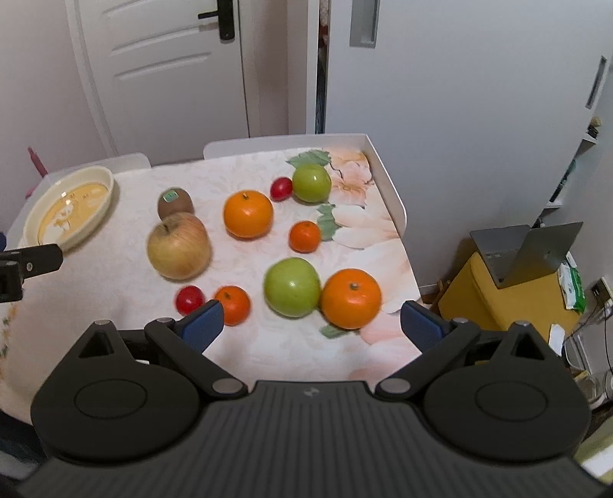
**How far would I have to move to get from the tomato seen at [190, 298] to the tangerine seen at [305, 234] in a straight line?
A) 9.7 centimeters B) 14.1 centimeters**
B) 14.1 centimeters

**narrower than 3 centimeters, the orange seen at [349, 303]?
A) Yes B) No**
B) No

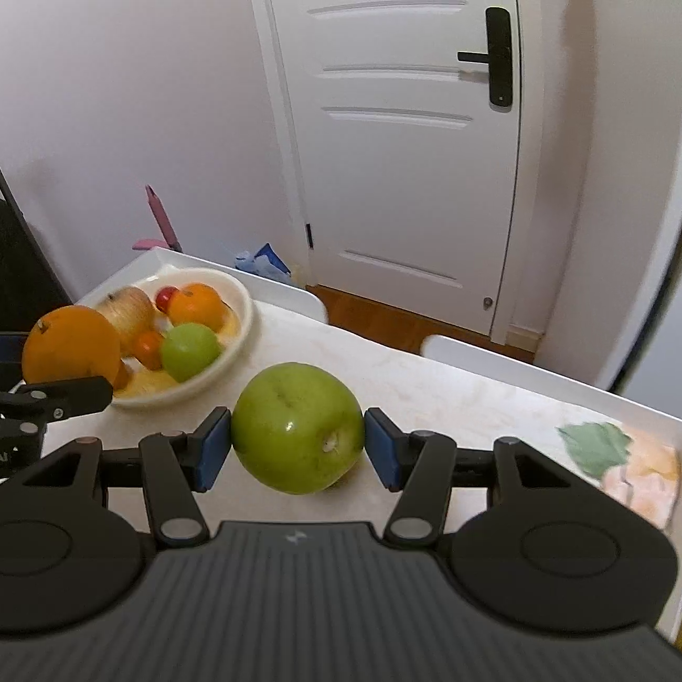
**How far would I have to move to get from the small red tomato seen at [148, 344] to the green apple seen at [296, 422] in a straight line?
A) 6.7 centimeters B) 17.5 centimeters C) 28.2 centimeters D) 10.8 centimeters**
C) 28.2 centimeters

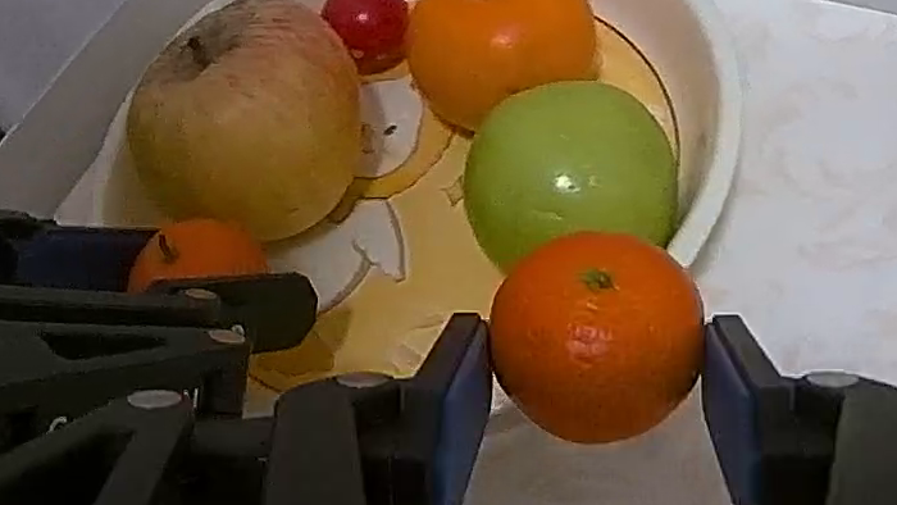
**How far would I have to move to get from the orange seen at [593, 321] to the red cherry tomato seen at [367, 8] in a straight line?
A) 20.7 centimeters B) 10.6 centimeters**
A) 20.7 centimeters

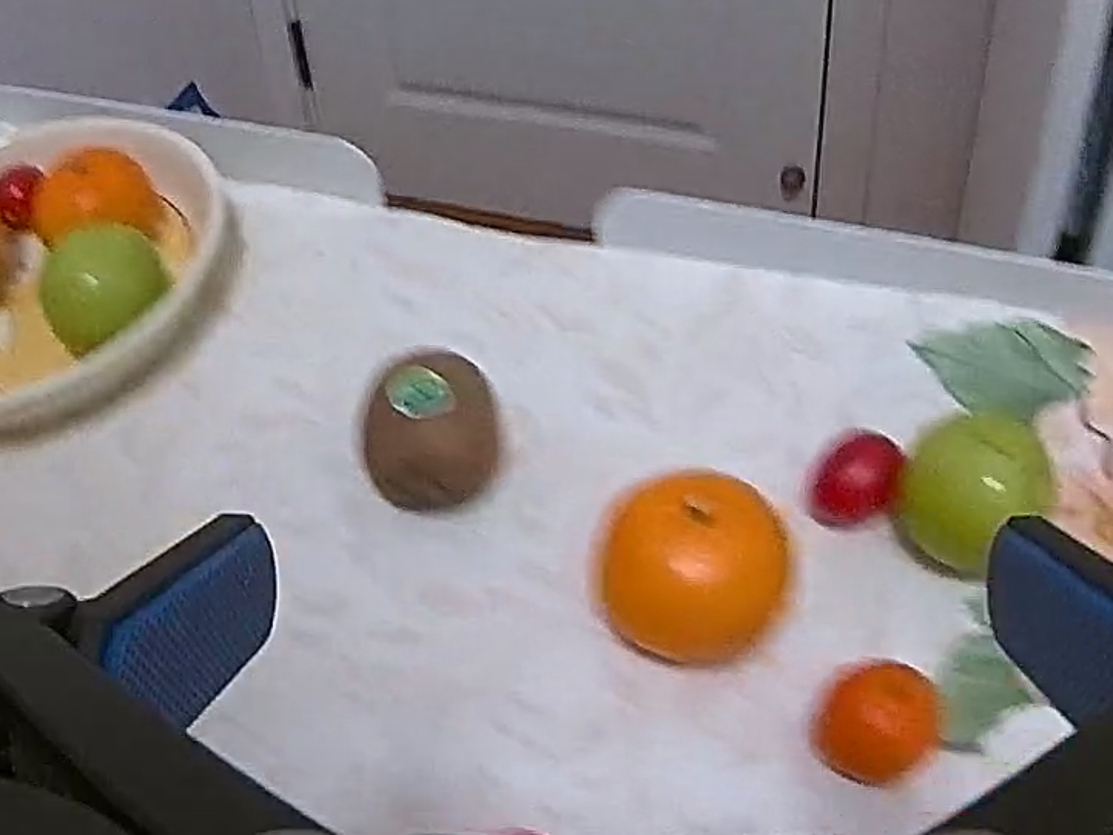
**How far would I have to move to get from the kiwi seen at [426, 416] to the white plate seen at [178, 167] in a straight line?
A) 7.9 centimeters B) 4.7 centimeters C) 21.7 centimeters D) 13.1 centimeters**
C) 21.7 centimeters

